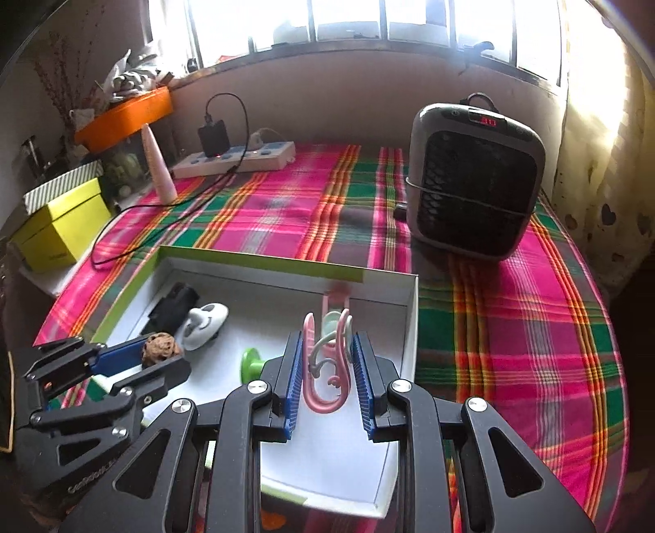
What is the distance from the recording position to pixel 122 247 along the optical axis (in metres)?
0.287

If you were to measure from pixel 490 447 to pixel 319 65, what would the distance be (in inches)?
22.03

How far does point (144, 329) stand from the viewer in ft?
0.534

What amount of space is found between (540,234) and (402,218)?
0.196m

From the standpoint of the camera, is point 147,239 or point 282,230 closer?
point 282,230

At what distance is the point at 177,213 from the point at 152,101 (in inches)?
13.14

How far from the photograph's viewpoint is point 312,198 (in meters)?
0.303

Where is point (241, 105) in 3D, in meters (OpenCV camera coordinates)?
(-0.185, -0.375, 0.446)

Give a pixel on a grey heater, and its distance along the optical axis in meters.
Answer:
(475,180), 0.158 meters

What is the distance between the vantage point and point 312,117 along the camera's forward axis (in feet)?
1.461

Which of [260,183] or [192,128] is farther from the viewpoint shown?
[192,128]

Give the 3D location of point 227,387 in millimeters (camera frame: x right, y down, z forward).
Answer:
(-67, 77, 152)

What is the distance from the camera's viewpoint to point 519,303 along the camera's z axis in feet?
0.569

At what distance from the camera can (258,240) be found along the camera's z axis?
9.95 inches

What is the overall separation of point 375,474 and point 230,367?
120mm

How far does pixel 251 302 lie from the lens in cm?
20.0

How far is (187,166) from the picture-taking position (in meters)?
0.410

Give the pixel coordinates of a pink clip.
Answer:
(327,368)

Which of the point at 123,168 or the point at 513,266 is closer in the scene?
the point at 513,266
